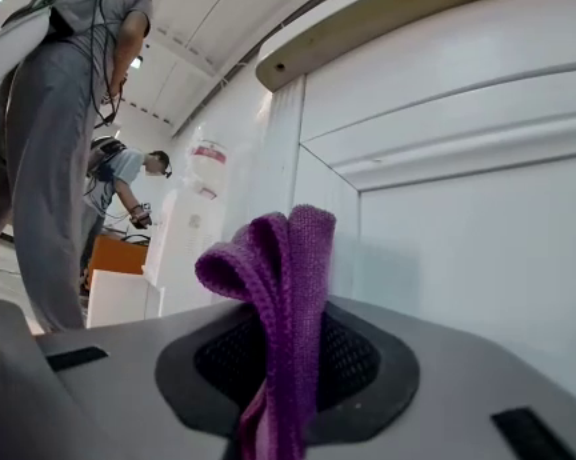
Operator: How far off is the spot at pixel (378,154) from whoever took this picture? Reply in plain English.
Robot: The distance from the camera to the spot at pixel (378,154) is 0.107 m.
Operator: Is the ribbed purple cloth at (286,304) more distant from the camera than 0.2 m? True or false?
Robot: False
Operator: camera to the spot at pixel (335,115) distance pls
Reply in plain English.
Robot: The spot at pixel (335,115) is at a depth of 0.134 m.
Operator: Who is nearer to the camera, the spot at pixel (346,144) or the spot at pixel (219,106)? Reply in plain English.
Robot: In the comparison between the spot at pixel (346,144) and the spot at pixel (219,106), the closer to the camera is the spot at pixel (346,144).
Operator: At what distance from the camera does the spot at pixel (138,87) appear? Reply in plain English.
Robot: The spot at pixel (138,87) is at a depth of 2.320 m.
